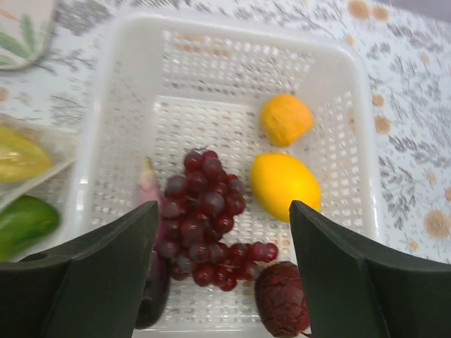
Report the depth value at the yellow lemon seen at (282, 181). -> 28.5 cm.
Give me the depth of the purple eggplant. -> 25.6 cm.
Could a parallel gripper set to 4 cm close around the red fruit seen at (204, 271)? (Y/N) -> Y.
